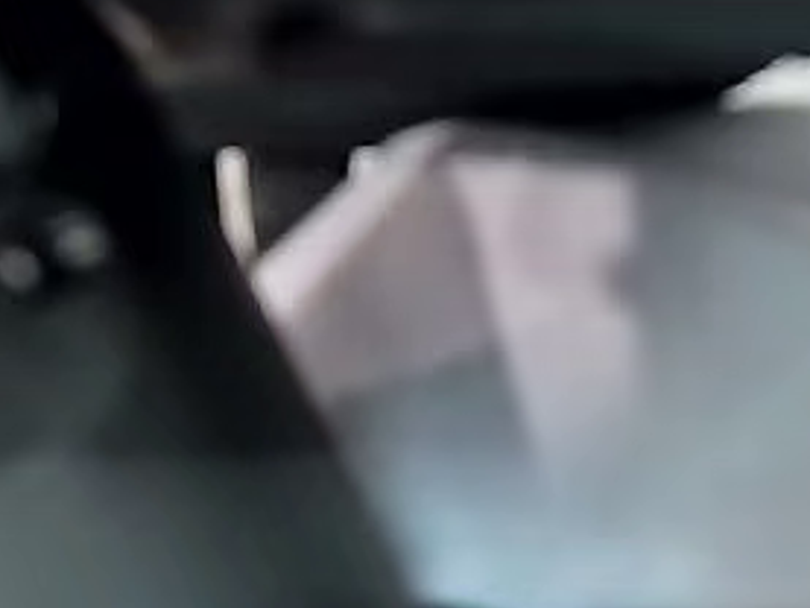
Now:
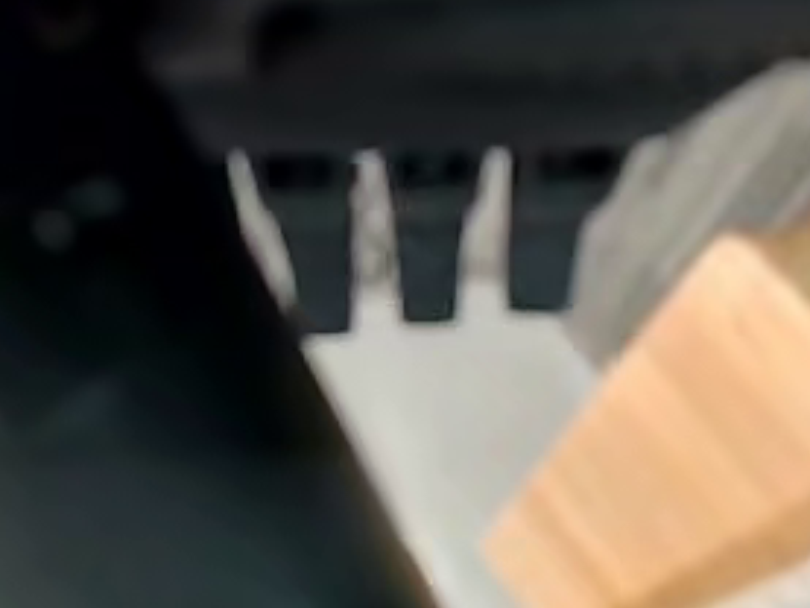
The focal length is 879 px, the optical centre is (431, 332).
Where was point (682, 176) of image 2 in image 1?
hidden
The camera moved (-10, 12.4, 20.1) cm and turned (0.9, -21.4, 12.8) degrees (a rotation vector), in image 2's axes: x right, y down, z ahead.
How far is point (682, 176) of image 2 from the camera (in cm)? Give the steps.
Match in image 1: hidden, so can't triangulate
Estimated depth ≈ 97.6 cm
